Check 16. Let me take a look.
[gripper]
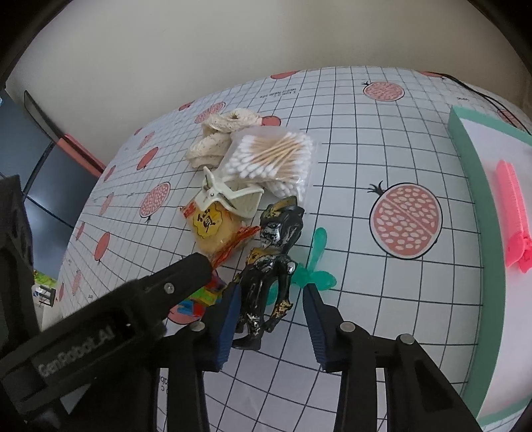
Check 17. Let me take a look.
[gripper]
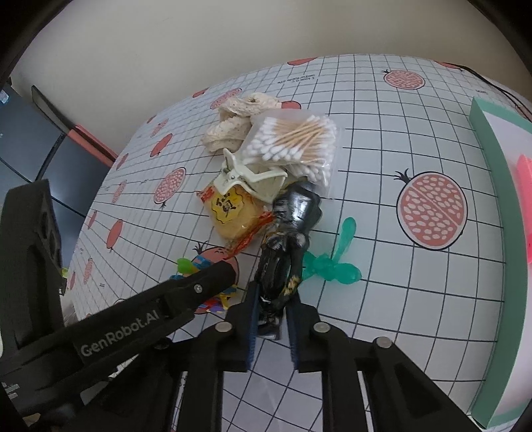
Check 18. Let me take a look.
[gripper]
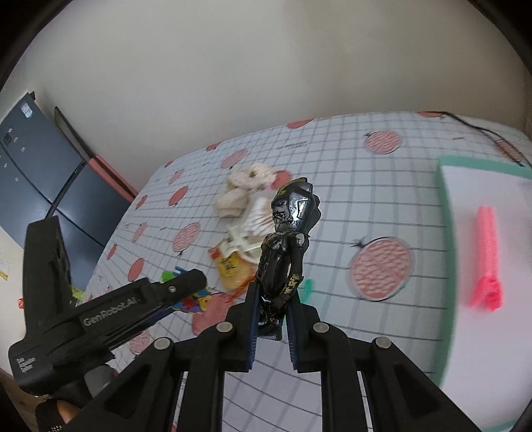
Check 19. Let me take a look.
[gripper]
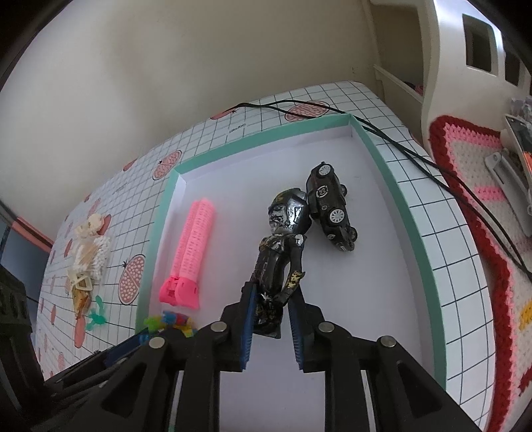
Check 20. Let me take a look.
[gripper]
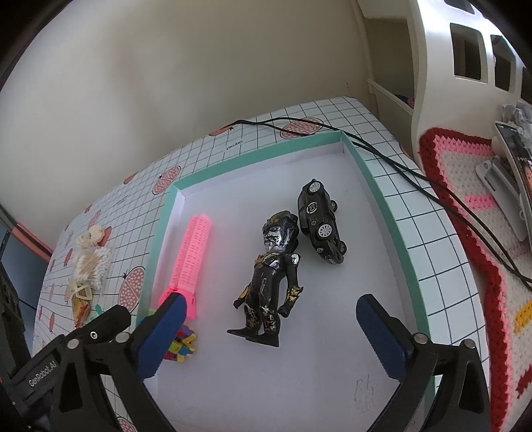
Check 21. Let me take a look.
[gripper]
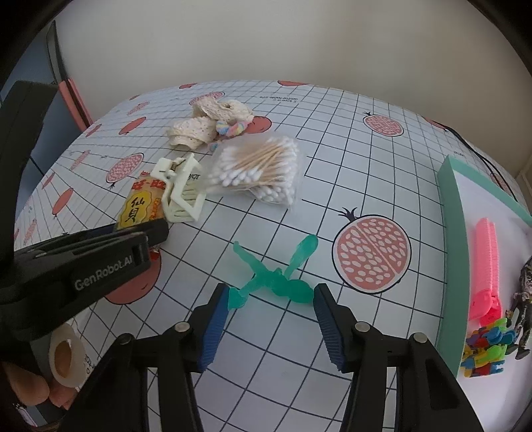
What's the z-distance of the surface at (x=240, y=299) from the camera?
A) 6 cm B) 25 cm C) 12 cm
C

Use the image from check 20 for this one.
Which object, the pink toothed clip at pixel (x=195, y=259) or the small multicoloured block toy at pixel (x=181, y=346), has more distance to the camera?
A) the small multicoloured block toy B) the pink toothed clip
B

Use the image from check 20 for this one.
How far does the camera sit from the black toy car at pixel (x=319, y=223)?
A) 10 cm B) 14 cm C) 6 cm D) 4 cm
B

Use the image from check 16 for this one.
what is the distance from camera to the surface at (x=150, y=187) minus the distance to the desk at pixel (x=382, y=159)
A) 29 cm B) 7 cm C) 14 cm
C

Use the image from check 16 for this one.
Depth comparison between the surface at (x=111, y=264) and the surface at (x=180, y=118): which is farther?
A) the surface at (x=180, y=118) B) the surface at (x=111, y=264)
A

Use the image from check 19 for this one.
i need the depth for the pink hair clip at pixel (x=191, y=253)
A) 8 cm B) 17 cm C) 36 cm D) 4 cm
B

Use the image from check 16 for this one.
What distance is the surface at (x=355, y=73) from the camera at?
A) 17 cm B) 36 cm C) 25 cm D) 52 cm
C

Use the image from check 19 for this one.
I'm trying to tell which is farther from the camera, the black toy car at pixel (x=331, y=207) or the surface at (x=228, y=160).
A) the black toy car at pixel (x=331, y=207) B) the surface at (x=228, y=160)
B

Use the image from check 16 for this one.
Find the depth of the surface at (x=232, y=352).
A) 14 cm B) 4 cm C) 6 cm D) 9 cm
A

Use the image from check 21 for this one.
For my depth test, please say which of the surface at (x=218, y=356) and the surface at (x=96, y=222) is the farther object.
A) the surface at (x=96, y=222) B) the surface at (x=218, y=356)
A

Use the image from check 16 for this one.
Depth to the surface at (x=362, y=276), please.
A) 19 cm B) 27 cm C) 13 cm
C

